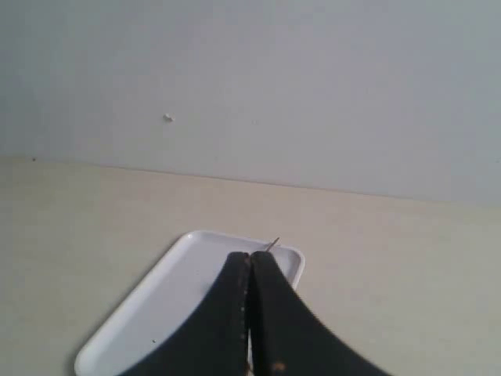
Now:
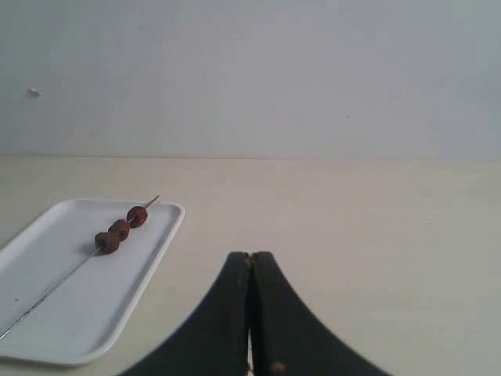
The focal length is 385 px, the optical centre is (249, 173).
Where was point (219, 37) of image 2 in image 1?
[351, 72]
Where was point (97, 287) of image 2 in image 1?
hidden
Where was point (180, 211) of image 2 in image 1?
[300, 258]
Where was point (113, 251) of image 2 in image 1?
hidden
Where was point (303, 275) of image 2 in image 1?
[439, 366]
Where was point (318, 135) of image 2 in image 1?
[457, 177]
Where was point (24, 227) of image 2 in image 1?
[158, 256]
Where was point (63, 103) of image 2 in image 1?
[191, 129]
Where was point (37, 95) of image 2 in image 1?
[170, 120]
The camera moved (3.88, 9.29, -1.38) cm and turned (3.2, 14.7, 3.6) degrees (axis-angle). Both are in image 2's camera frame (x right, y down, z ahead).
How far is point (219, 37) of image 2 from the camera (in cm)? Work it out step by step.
In image 1: (351, 72)
Lens distortion: small
Without the rotation = (351, 72) rotated by (-3.2, -14.7, -3.6) degrees = (244, 95)
Shift in y = 95 − 37 = 58 px
Pixels from centre = 95 − 173 = -78 px
Depth = (focal length × move down − pixels from centre × move ahead) ÷ shift = (385 × 9.29 − (-78) × (-1.38)) ÷ 58 = (3576.65 − 107.64) ÷ 58 = 3469.01 ÷ 58 = 59.8 cm
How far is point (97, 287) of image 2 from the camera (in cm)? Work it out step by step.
In image 1: hidden, so can't triangulate
Depth by eye ≈ 41.8 cm
